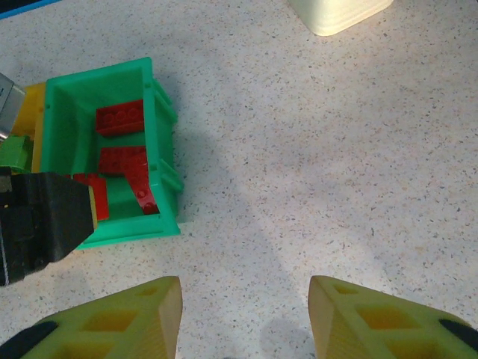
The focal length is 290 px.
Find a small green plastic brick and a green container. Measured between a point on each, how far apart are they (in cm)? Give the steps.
Small green plastic brick: at (17, 147), depth ~ 35.3 cm
Green container: at (73, 96), depth ~ 33.3 cm
Offset across the image ~ 9.8 cm
Depth offset = 35.3 - 33.3 = 2.0 cm
Total distance = sqrt(offset across the image**2 + depth offset**2) = sqrt(9.8**2 + 2.0**2) = 10.0 cm
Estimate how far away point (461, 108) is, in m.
0.32
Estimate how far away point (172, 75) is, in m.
0.39
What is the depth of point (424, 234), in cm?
28.8
